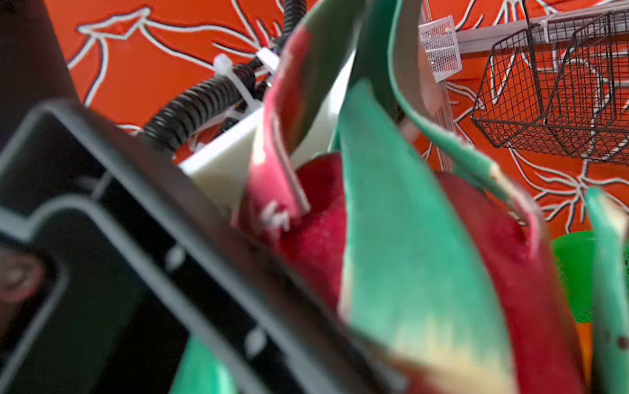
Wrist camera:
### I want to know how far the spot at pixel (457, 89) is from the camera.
77.3 cm

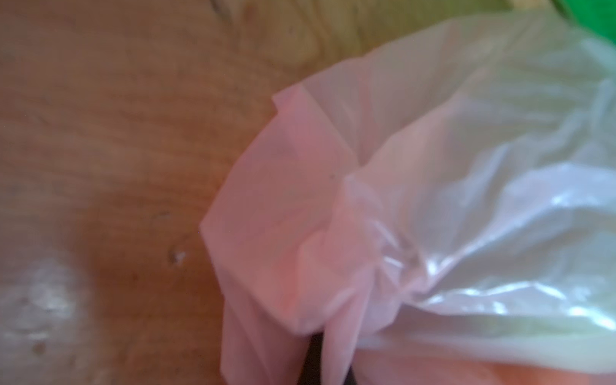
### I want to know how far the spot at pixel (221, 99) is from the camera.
6.6 cm

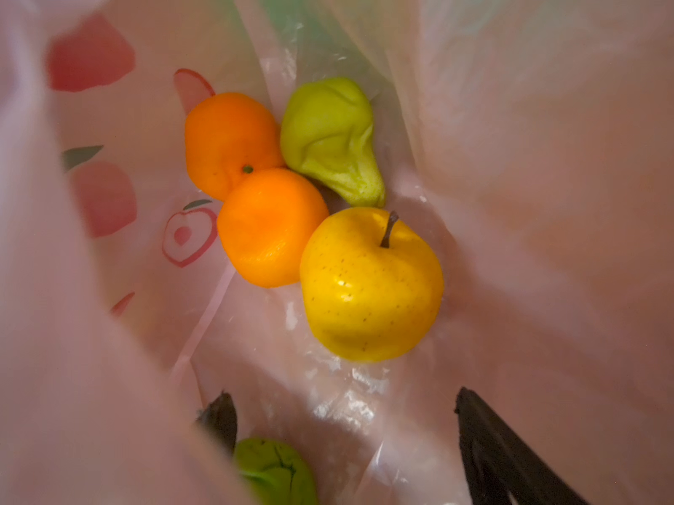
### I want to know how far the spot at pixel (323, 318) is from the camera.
13.8 cm

